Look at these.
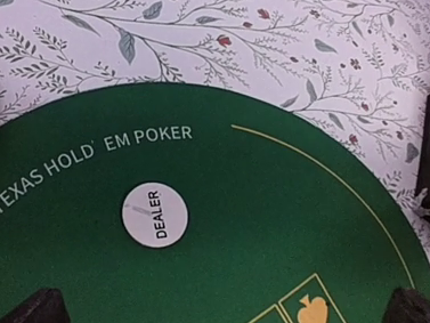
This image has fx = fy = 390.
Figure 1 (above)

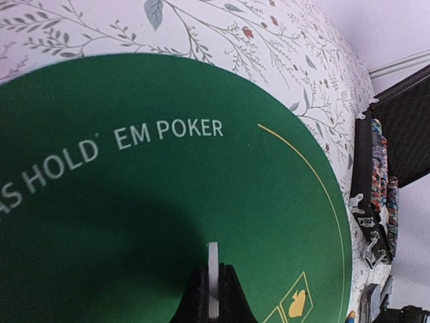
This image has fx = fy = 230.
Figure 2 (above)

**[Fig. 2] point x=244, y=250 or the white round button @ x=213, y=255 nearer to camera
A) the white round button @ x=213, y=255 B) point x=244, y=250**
A

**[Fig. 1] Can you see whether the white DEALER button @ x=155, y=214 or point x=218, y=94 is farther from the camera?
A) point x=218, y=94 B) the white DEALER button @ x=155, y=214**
A

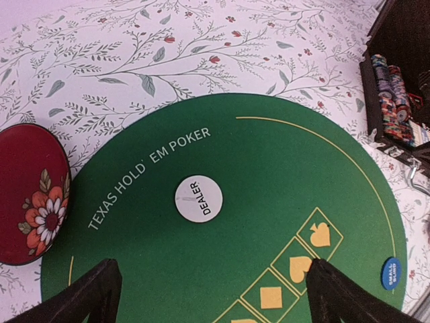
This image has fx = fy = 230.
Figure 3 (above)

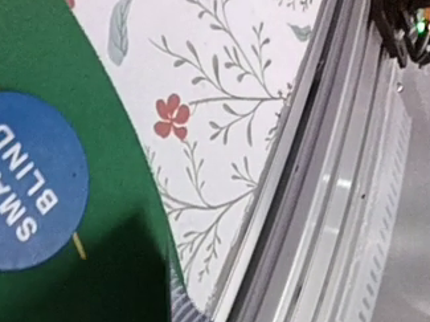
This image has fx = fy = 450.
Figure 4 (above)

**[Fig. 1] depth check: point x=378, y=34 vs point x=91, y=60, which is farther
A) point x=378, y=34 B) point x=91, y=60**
A

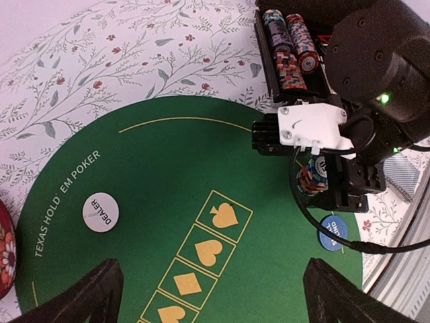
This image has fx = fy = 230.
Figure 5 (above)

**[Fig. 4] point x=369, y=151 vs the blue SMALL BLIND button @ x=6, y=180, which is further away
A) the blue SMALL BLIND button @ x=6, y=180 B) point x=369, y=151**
B

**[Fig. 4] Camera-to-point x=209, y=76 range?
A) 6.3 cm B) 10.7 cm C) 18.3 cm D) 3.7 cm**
C

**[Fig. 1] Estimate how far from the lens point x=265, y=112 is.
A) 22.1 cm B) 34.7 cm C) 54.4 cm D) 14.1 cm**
B

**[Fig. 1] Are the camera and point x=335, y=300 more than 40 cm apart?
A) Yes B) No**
B

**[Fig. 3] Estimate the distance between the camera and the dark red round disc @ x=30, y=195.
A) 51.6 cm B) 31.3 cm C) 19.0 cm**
C

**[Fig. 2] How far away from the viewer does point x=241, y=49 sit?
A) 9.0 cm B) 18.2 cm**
B

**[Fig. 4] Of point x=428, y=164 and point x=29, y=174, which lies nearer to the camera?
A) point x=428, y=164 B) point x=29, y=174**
B

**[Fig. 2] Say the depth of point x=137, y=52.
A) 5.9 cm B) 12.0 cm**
B

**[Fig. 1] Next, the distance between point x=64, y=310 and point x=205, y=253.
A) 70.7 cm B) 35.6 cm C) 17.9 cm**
C

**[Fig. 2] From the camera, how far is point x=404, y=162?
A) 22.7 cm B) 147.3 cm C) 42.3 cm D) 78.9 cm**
C

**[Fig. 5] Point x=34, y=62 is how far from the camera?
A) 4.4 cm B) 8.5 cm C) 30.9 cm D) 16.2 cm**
C

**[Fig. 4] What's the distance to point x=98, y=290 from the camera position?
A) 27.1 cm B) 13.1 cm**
B

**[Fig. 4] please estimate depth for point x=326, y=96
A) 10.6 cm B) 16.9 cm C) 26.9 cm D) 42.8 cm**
C

